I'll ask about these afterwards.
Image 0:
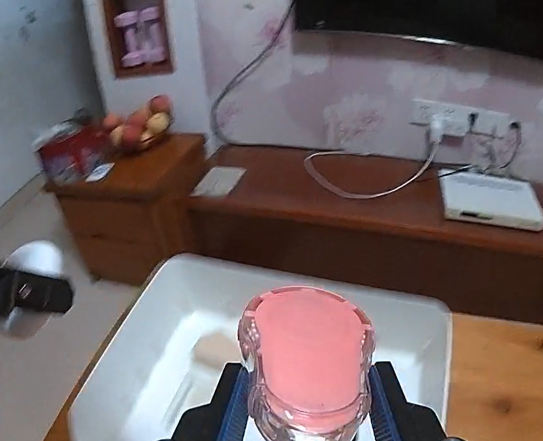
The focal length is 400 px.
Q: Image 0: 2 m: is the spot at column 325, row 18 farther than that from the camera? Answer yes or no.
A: No.
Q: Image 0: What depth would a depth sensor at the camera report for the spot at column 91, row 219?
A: About 1.272 m.
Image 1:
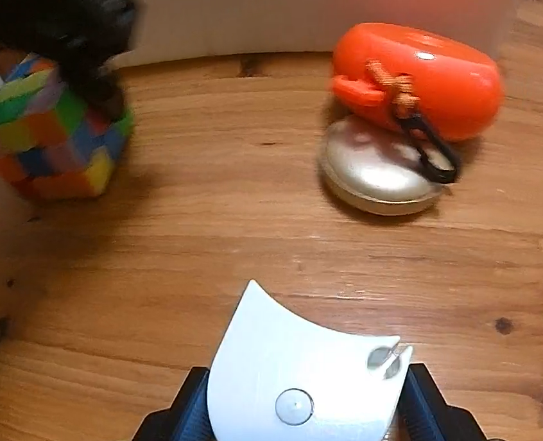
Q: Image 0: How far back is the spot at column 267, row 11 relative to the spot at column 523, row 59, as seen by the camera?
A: About 0.196 m.
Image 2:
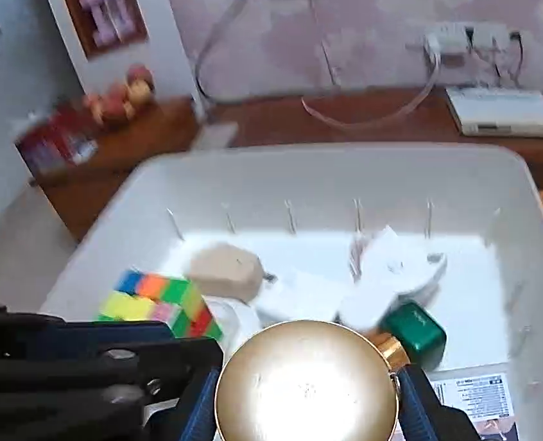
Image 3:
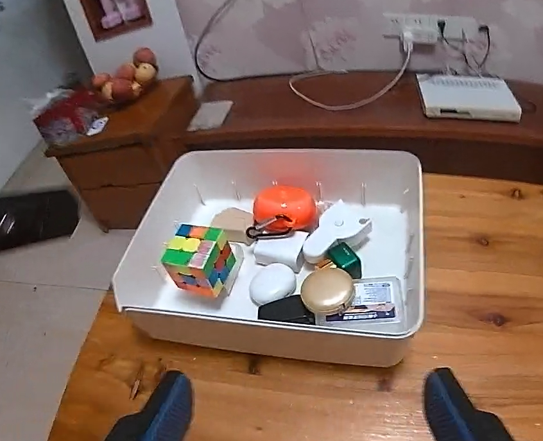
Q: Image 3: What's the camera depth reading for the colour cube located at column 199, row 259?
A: About 0.393 m.
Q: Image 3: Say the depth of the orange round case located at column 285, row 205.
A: About 0.462 m.
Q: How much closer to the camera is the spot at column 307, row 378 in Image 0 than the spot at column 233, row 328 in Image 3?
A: 0.227 m.
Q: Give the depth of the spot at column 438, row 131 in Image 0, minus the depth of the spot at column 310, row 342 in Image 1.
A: 1.083 m.
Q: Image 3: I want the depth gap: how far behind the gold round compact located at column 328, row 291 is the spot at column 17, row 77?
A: About 1.716 m.
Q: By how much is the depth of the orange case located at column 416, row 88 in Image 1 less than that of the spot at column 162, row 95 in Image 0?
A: 1.209 m.
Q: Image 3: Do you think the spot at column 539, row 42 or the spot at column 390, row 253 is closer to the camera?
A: The spot at column 390, row 253.
